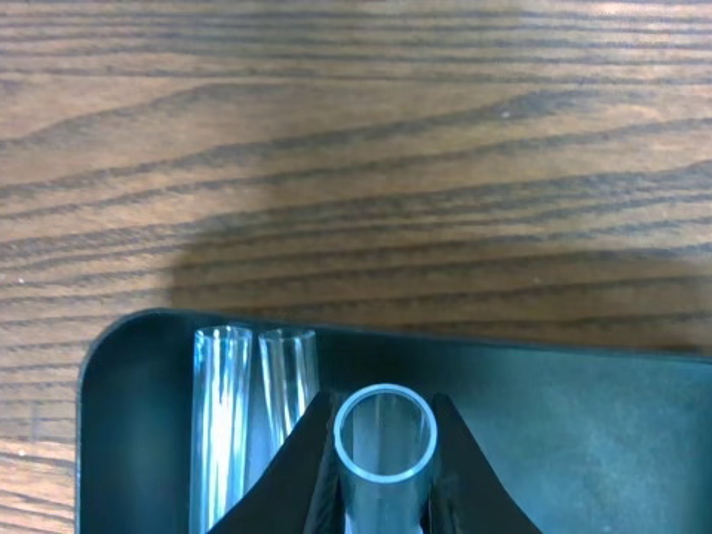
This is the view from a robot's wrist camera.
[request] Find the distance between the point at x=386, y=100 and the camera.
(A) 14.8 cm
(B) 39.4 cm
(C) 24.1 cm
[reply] A
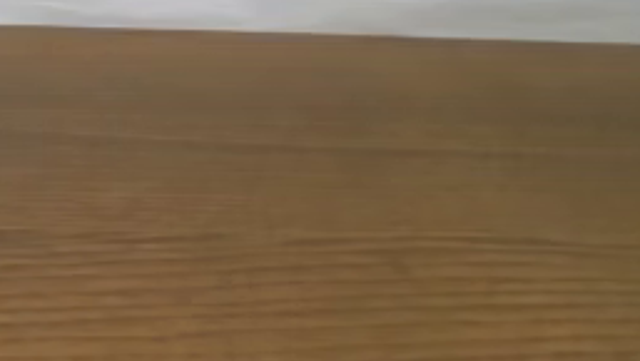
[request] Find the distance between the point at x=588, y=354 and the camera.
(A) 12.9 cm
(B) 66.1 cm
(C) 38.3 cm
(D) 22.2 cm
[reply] C
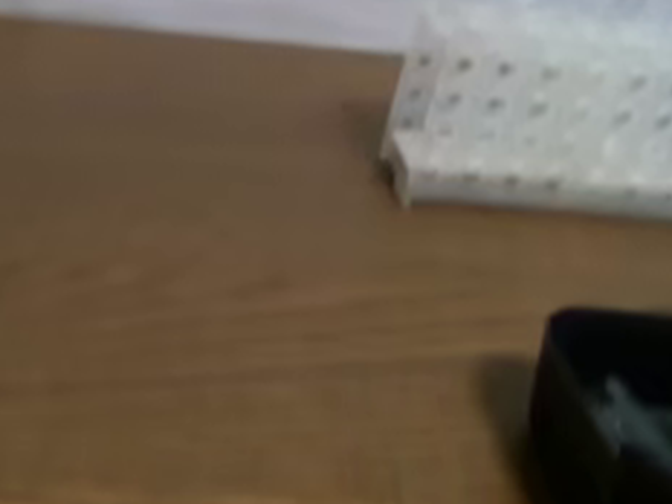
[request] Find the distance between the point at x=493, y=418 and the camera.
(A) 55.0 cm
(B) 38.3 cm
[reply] B
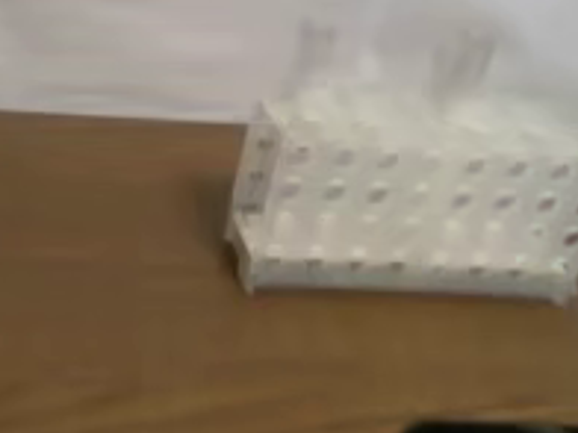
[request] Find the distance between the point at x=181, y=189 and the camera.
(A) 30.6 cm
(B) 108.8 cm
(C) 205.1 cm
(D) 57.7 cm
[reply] D
